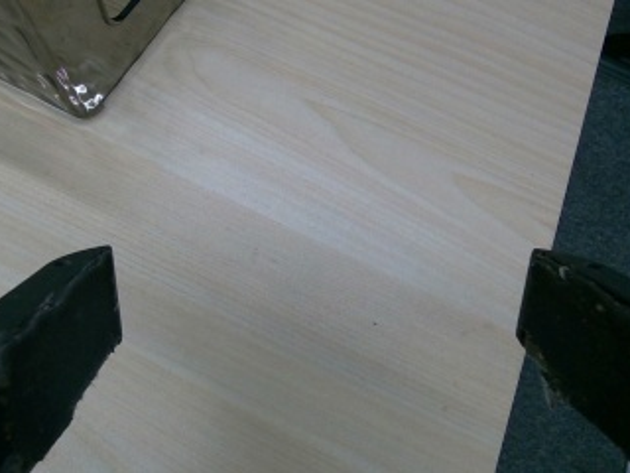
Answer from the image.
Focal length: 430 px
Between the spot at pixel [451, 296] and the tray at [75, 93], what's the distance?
19.9 centimetres.
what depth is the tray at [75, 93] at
18.9 centimetres.
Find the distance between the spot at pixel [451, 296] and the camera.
20.6 centimetres.
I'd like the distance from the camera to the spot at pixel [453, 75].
24.9 centimetres.
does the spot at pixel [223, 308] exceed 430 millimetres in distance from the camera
No.
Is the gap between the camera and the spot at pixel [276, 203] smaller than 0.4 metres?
Yes.
